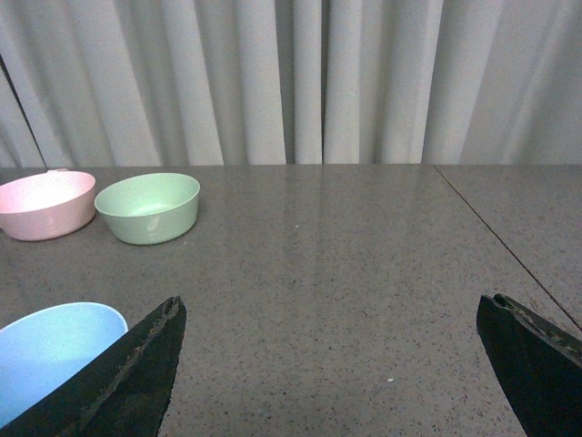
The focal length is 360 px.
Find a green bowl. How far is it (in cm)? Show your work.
Location: (162, 216)
Endpoints: (103, 217), (197, 200)
Apparent span = √((197 − 103)² + (217 − 200)²) = 96 px
Actual span ≈ 10.2 cm
Depth = focal length × actual span / apparent span = 360 × 10.2 / 96 = 38.2 cm
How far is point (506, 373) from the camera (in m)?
0.09
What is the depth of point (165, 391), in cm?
8.6
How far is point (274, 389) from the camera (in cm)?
25.3
